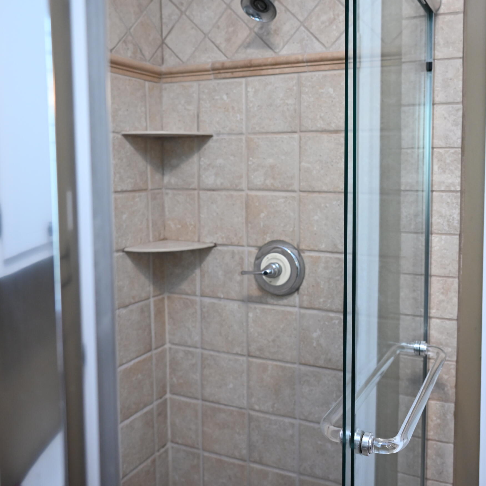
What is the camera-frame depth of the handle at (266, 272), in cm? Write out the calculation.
Edges: (240, 271), (282, 271)
True size parallel to the image plane ≈ 11.2 cm
Size in the image = 282 - 240 = 42 px
Focal length ≈ 560 px
Distance from the camera = focal length × true size / size in the image = 560 × 11.2 / 42 = 149.3 cm
